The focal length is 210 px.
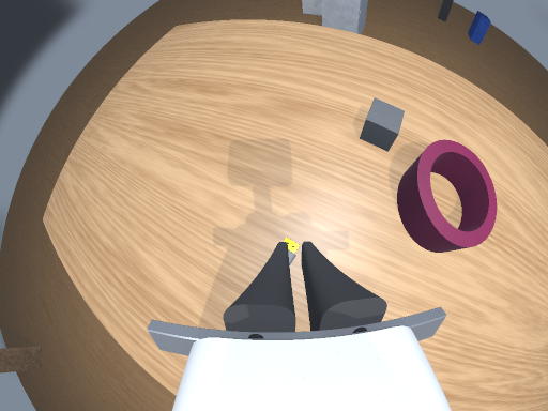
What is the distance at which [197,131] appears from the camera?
25.5 centimetres

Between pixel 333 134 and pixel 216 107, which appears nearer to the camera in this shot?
pixel 333 134

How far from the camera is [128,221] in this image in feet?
0.77

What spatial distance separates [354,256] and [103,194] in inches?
13.98

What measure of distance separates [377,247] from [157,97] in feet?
1.28

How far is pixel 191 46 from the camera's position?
33.6 cm

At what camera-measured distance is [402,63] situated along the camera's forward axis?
0.24m

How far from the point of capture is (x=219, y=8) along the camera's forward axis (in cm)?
162.3

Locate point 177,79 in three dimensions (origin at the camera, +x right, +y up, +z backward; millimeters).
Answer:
(-170, 220, -303)

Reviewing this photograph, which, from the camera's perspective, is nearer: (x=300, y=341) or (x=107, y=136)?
(x=300, y=341)

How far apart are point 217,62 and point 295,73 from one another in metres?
0.14

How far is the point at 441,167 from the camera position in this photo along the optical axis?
0.584 feet

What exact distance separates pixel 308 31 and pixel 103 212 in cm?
45.7

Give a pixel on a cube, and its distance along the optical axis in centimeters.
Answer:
(382,124), 17.9 centimeters

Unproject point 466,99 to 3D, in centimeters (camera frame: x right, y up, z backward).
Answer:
(30.7, 17.0, -21.2)

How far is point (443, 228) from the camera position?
0.13 metres

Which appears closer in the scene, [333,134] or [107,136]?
[333,134]

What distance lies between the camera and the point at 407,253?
6.95 inches
